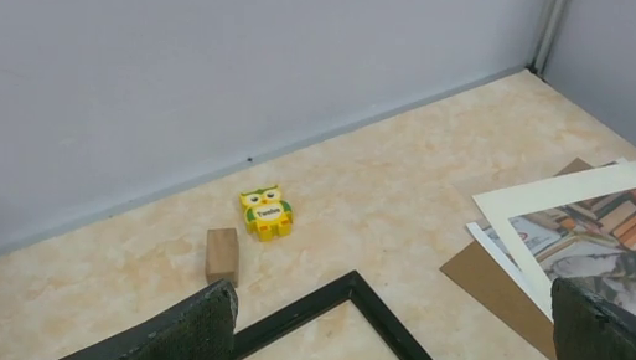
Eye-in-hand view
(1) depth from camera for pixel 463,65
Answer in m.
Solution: 0.851 m.
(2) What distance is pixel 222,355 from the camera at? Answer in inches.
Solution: Its depth is about 5.4 in.
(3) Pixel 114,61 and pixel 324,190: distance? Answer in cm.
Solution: Approximately 26.9 cm.
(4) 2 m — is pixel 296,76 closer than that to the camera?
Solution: yes
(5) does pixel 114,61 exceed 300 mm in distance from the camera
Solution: yes
